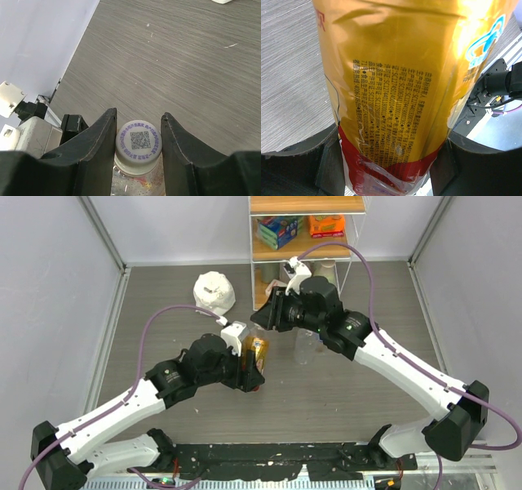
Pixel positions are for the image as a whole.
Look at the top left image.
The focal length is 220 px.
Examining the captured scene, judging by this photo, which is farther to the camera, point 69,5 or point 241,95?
point 69,5

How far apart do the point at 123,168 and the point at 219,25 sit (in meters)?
0.376

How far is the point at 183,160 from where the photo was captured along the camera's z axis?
0.071 metres

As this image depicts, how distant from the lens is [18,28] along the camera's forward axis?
2.022 feet

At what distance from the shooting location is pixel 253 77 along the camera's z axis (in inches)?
14.28

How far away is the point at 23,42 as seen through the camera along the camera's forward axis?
64.3cm

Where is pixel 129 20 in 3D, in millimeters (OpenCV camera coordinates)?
(-1, -198, 561)

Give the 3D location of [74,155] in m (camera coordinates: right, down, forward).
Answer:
(-0.018, 0.019, 0.075)

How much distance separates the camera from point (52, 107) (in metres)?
0.705

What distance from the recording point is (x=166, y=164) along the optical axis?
0.369 ft

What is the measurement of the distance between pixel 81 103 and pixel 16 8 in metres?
0.302

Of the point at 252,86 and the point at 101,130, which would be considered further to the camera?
the point at 252,86

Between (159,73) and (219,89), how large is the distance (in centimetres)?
13.6

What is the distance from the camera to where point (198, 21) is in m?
0.443

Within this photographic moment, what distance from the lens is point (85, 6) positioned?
2.309 ft

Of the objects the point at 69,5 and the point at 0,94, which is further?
the point at 69,5

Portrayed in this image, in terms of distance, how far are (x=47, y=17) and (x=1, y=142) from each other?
0.581 metres
